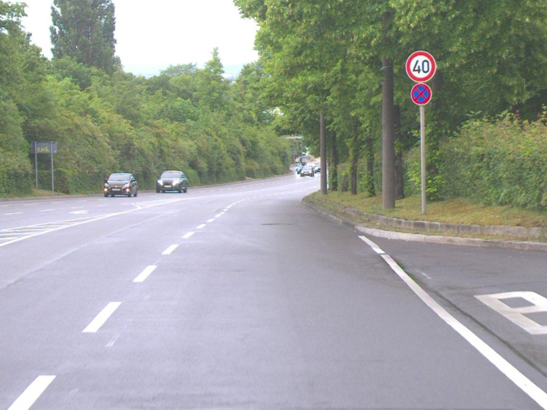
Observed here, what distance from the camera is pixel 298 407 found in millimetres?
10223

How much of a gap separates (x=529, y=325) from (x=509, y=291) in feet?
11.4

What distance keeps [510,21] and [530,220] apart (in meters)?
8.07

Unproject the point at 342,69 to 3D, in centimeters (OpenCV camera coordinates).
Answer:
(196, -384, 4897)

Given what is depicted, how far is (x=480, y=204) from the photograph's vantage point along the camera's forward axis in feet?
111

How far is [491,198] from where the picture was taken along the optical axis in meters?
33.0

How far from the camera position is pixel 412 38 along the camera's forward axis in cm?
3486

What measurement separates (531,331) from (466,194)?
75.7 ft

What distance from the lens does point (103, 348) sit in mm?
13224

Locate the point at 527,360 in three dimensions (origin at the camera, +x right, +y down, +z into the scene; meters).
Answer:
(1.86, 1.14, 12.60)

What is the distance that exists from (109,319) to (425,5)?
19083 millimetres

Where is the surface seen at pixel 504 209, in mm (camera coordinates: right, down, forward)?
(4187, 84, 31037)

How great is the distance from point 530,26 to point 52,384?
79.9 feet

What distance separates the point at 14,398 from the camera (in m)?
10.6

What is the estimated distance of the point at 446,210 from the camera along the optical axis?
34.3m

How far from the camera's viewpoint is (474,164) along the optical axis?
34.7 metres

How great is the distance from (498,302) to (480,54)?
16.9 meters

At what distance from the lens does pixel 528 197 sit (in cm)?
2859
